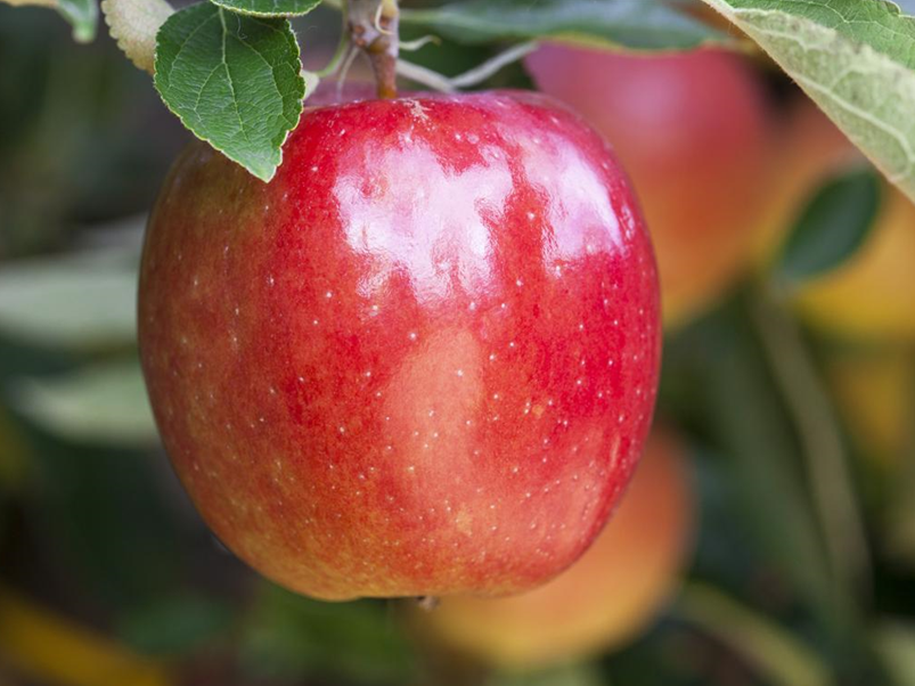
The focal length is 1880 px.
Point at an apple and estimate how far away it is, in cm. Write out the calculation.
Position in the image: (407, 346)
Opposite edges: (161, 429), (653, 260)
Apparent span = √((653 − 161)² + (429 − 260)²) = 520 px
Actual span ≈ 7.8 cm
Depth = focal length × actual span ÷ apparent span = 1880 × 7.8 ÷ 520 = 28.2 cm
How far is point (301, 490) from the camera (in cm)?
28.2
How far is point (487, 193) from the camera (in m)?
0.279
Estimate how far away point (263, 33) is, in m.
0.281
